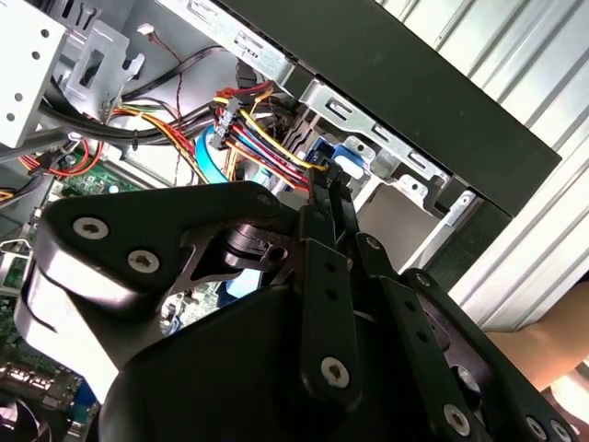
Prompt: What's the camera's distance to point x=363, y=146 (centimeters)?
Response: 17.9 cm from the camera.

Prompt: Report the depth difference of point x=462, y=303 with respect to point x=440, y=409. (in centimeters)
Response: 34.0 cm behind.

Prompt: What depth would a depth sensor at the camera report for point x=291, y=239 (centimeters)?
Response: It's about 11.4 cm away.

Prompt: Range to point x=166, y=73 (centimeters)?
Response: That's 30.1 cm.

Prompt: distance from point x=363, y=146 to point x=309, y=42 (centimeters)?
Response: Approximately 5.6 cm.

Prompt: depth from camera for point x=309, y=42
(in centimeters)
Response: Somewhere near 14.7 cm.

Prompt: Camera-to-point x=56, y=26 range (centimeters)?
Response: Somewhere near 14.9 cm.

